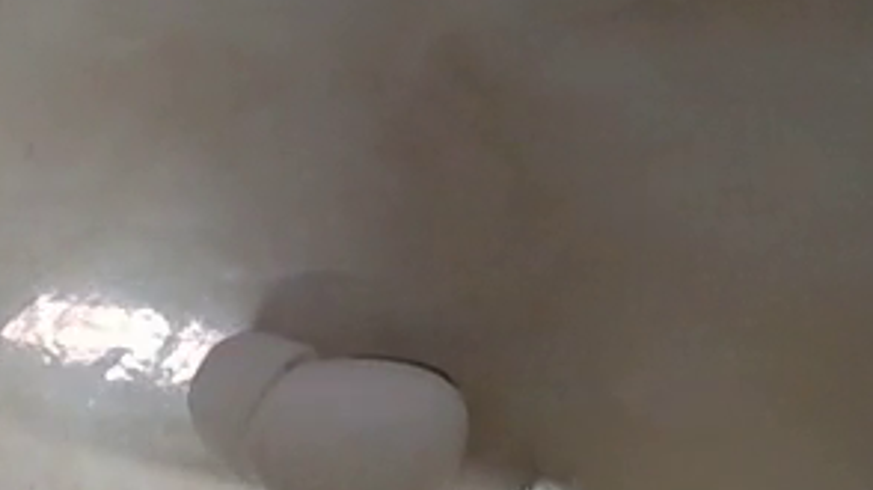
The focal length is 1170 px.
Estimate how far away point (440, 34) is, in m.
0.09
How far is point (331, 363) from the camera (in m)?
0.10
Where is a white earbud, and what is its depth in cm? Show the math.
Position in the image: (348, 441)
Endpoints: (263, 485), (467, 423)
Span in the image = sqrt((467 - 263)**2 + (485 - 423)**2) = 213 px
Physical span ~ 1.9 cm
Depth = focal length * physical span / span in the image = 1170 * 1.9 / 213 = 10.4 cm
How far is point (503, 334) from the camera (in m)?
0.10
